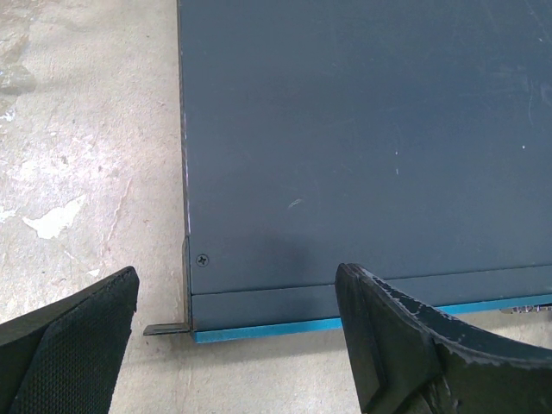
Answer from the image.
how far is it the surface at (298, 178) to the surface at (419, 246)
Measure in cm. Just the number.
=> 7.2
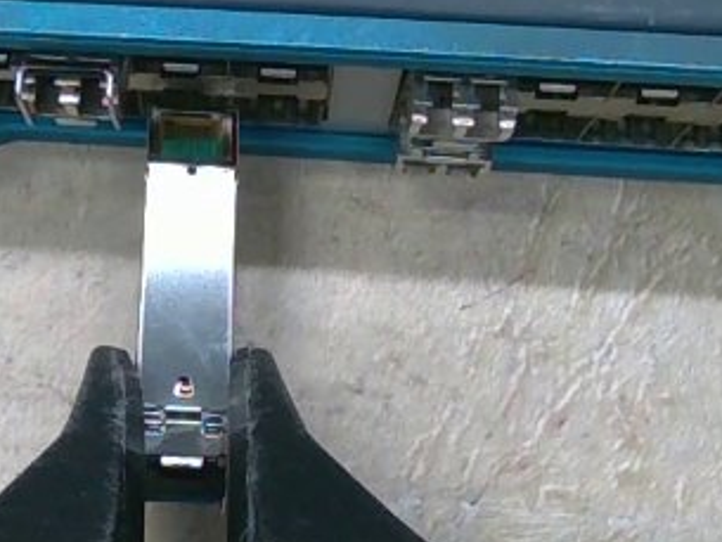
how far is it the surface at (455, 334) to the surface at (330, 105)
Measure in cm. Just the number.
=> 4.1
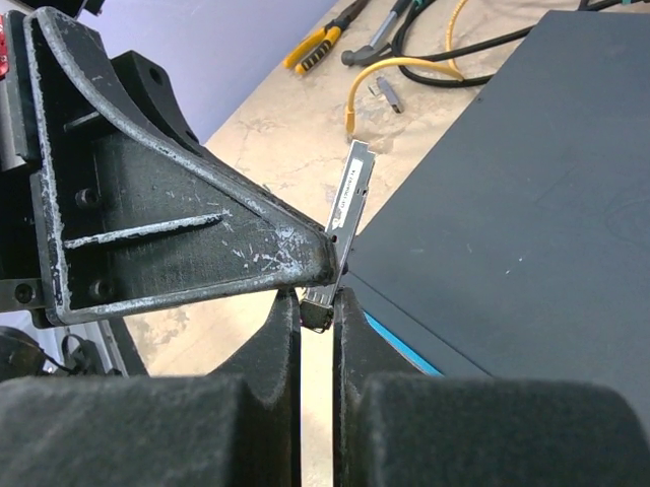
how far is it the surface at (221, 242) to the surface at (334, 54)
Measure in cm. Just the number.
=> 52.2
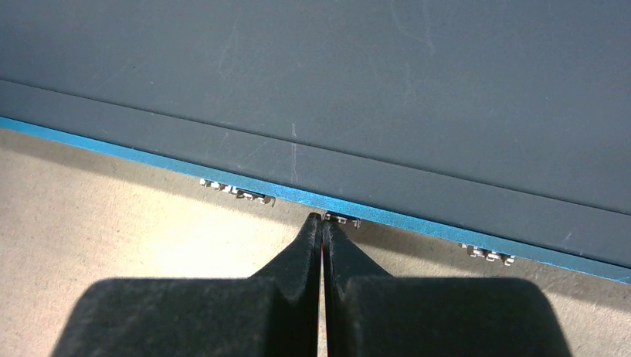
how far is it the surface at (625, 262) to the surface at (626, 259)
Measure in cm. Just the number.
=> 0.1
